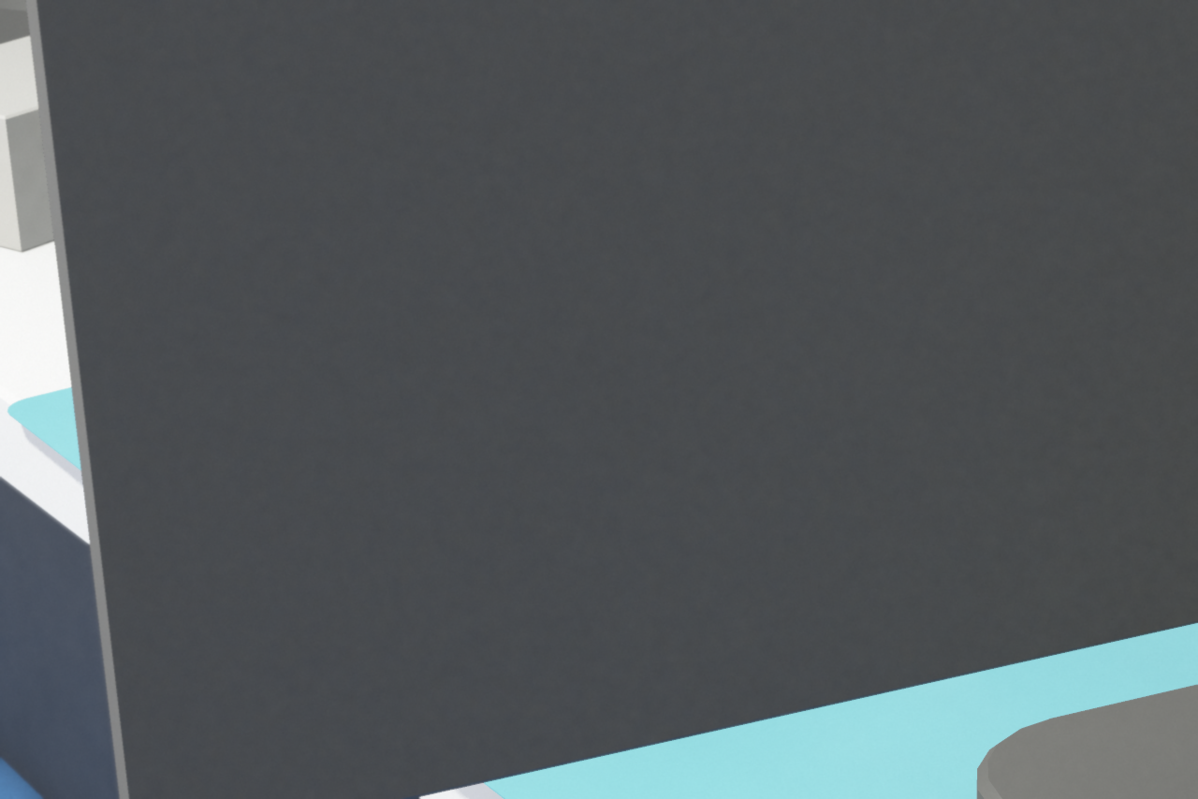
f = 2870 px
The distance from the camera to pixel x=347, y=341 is 381 mm.
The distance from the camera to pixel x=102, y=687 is 1973 mm.
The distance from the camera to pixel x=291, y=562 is 389 mm.
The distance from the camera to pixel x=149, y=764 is 391 mm.
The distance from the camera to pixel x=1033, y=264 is 417 mm.
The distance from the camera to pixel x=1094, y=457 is 432 mm.
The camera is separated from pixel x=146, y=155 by 363 mm.
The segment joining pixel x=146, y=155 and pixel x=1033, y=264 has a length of 132 mm.
